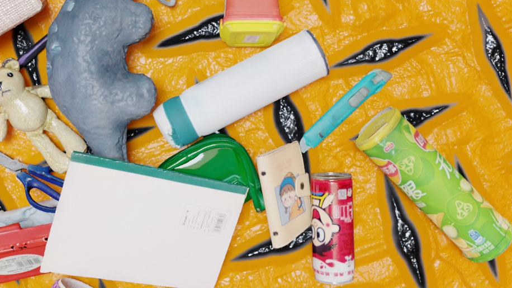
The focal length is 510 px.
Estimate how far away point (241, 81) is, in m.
0.62
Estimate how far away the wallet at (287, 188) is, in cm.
65.0
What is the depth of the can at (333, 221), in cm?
65.6
